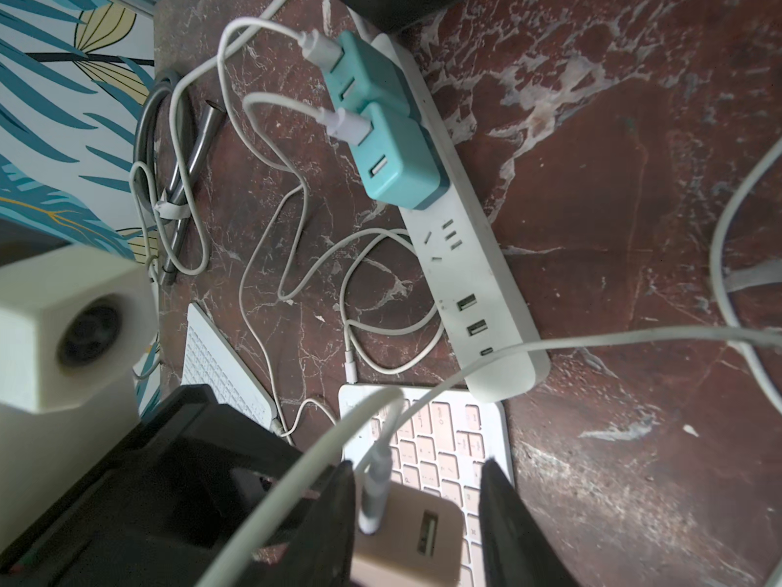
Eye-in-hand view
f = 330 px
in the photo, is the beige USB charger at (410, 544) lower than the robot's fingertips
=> yes
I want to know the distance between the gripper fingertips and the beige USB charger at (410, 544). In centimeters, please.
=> 2.8
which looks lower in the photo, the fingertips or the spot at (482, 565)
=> the spot at (482, 565)
